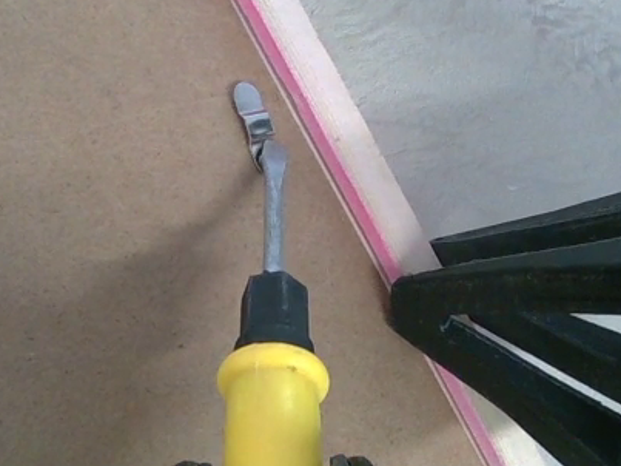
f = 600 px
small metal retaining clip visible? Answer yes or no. yes
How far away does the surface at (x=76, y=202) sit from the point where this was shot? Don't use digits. thirteen centimetres
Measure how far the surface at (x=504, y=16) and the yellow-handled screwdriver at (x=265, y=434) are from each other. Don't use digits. twenty centimetres
